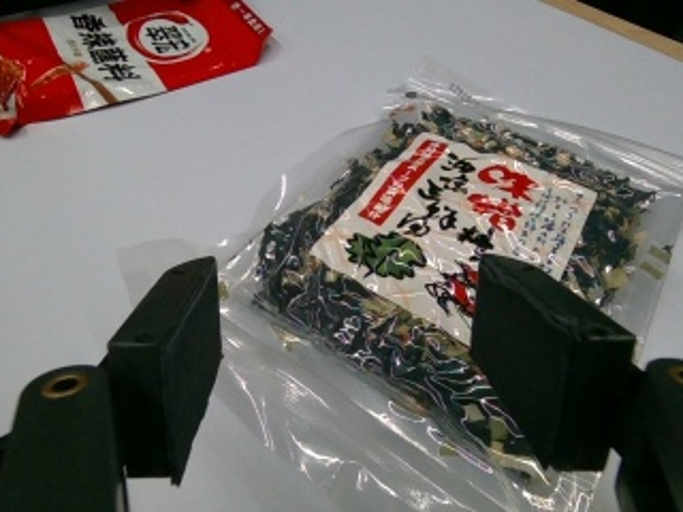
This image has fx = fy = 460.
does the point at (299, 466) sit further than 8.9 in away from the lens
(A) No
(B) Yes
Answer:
A
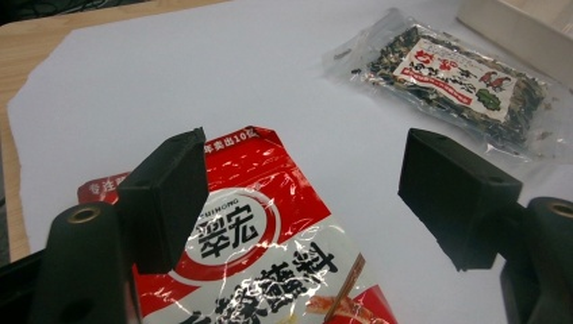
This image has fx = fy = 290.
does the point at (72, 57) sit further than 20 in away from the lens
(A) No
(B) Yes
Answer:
A
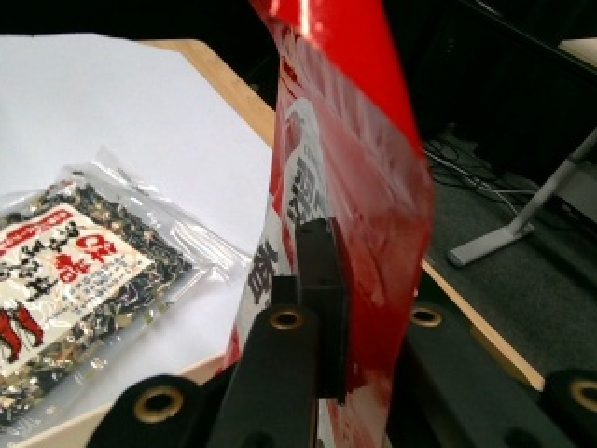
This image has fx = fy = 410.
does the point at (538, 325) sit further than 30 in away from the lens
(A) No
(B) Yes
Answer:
B
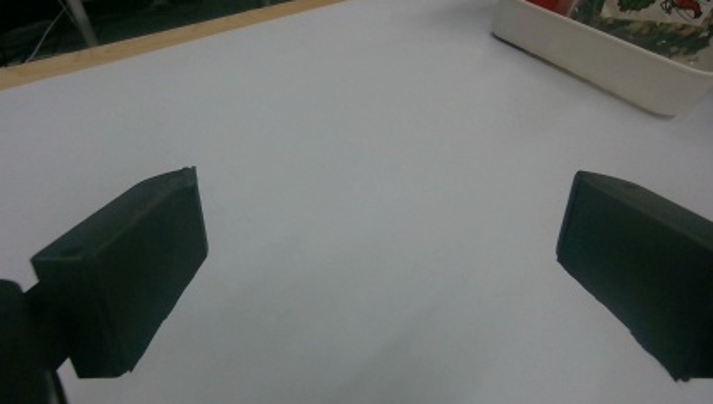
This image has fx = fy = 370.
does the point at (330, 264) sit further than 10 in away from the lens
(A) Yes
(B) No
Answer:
B
